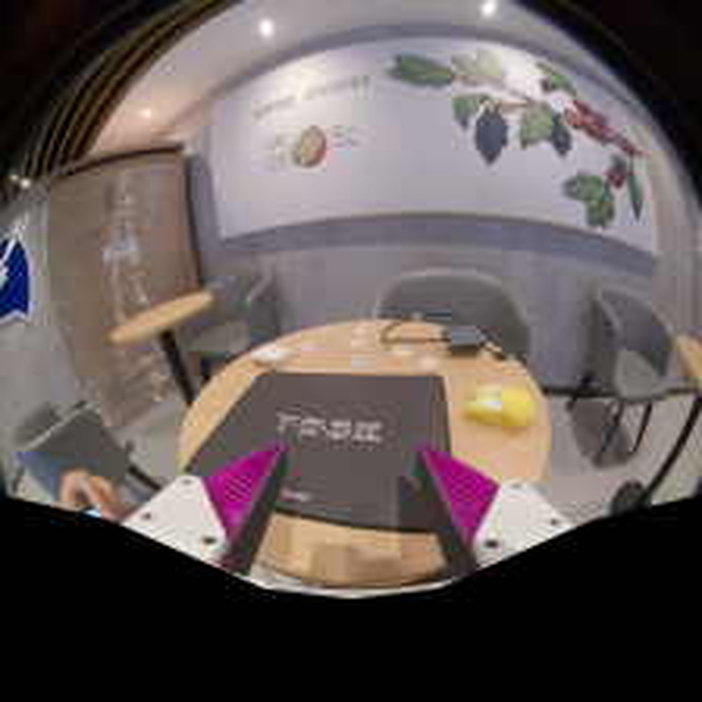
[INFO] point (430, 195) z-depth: 45.2 inches
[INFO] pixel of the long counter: No long counter in view
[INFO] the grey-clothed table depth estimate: No grey-clothed table visible
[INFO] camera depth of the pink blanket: Not found
